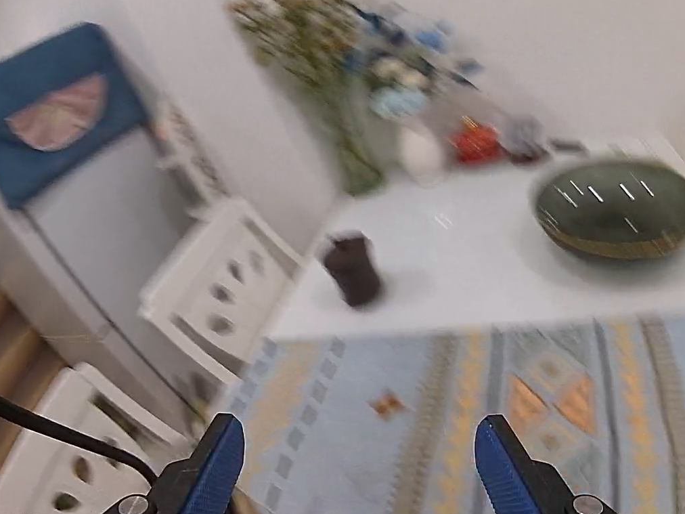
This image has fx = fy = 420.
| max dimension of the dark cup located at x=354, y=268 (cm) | 11.8 |
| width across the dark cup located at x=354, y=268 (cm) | 6.4 |
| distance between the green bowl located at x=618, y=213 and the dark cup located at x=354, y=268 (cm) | 41.1 |
